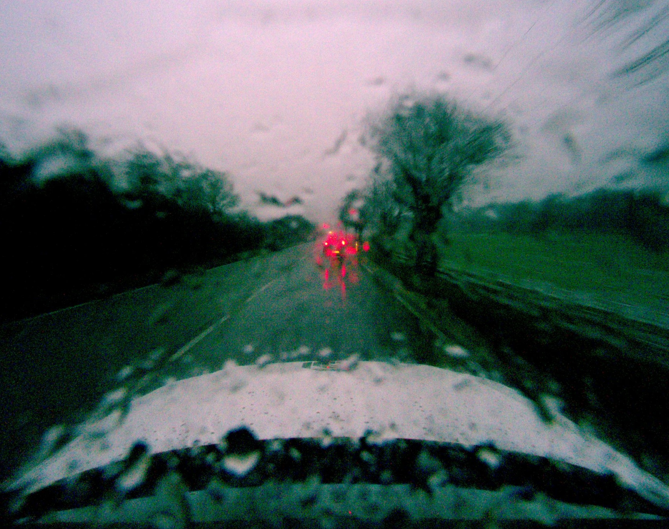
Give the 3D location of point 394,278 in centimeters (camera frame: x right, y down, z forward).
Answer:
(223, 44, 1254)

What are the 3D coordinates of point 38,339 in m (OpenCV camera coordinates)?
(-4.60, 1.13, 5.17)

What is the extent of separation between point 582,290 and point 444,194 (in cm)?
1052

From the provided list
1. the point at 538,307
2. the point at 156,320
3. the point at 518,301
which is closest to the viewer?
the point at 156,320

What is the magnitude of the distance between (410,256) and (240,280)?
47.2 ft

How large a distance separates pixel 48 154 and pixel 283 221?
1752 inches

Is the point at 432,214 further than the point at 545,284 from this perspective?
No

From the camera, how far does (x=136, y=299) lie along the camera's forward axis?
8515mm

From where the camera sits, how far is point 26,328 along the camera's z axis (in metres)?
5.72

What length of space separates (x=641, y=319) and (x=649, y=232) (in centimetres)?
1155

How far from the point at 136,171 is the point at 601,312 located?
78.2ft

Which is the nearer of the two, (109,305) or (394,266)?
(109,305)

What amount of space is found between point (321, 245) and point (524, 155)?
12440 mm

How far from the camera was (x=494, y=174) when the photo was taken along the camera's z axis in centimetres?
2026

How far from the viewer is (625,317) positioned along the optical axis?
45.2 ft

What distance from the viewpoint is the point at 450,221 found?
19131 mm

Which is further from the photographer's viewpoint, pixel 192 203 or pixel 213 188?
pixel 213 188

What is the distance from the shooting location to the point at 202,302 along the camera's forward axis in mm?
7980

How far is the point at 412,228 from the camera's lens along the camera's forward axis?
22.9m

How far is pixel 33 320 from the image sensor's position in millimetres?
6355

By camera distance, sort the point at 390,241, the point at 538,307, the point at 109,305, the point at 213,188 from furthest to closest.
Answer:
the point at 213,188
the point at 390,241
the point at 538,307
the point at 109,305

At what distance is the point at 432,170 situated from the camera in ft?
62.9

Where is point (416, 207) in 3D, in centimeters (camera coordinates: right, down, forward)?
(561, -389, 2259)
